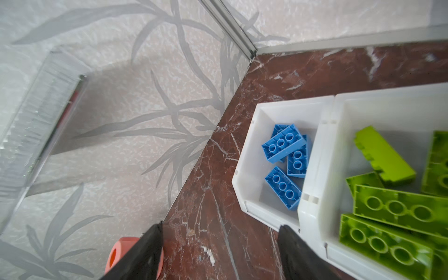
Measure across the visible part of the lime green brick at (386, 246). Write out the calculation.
Actual span ≈ 3.6 cm
Edge pixels: (378, 262), (395, 229)
Apparent span = √((395 − 378)² + (262 − 229)²) = 37 px
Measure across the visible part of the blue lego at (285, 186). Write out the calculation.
Actual span ≈ 3.1 cm
Edge pixels: (277, 194), (292, 181)
Apparent span = √((292 − 277)² + (194 − 181)²) = 20 px
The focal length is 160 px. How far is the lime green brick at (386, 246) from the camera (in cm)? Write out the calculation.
Depth = focal length × actual span ÷ apparent span = 160 × 3.6 ÷ 37 = 15.6 cm
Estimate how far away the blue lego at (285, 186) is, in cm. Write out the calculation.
Depth = focal length × actual span ÷ apparent span = 160 × 3.1 ÷ 20 = 24.8 cm
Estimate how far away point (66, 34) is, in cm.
33.4
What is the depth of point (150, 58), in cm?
42.1
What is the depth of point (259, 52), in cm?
50.2
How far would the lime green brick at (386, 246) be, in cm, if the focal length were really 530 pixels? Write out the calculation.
Depth = focal length × actual span ÷ apparent span = 530 × 3.6 ÷ 37 = 51.6 cm
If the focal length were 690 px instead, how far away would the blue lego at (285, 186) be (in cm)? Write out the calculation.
Depth = focal length × actual span ÷ apparent span = 690 × 3.1 ÷ 20 = 107.0 cm
